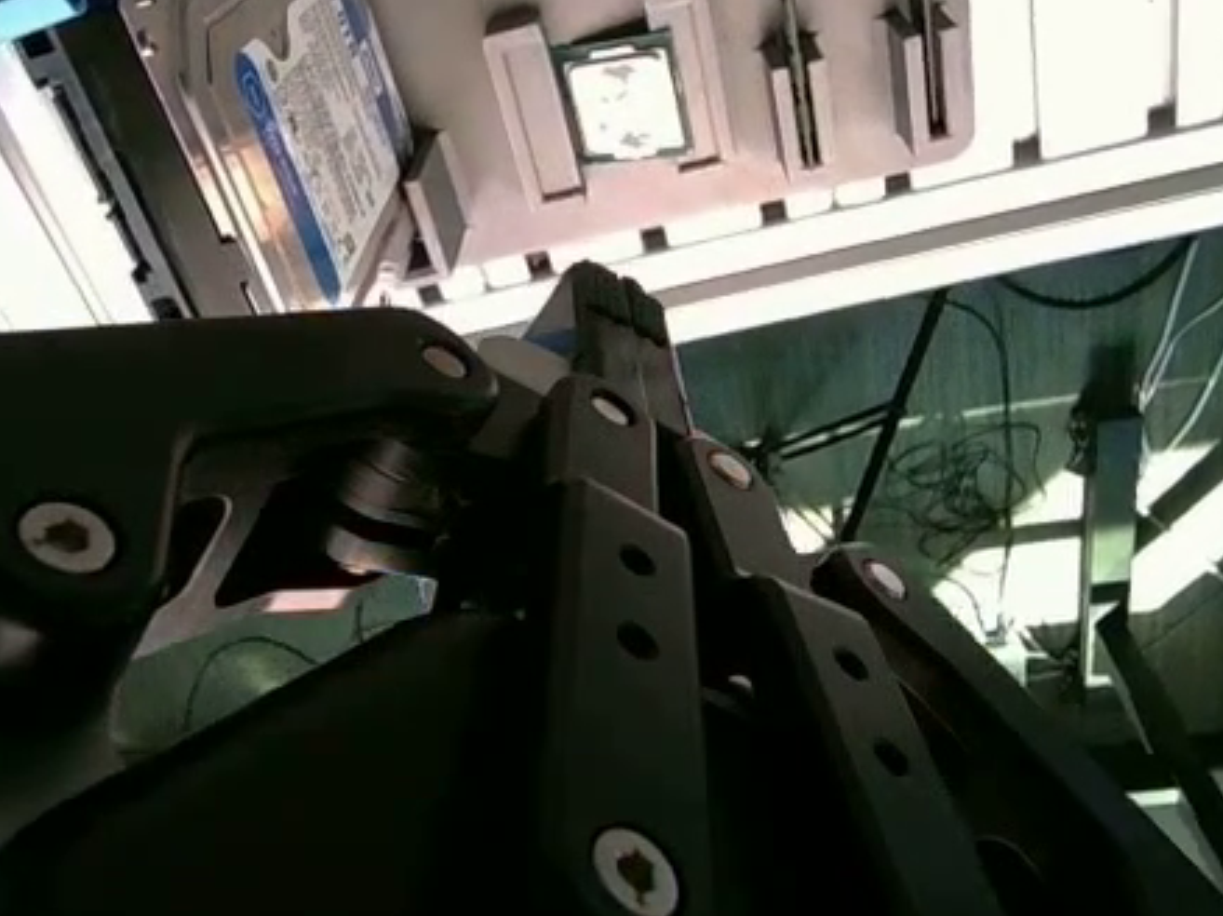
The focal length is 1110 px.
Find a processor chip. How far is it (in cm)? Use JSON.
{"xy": [624, 99], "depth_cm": 32.8}
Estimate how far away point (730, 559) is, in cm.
10.9
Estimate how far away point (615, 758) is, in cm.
7.4
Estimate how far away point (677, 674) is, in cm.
8.5
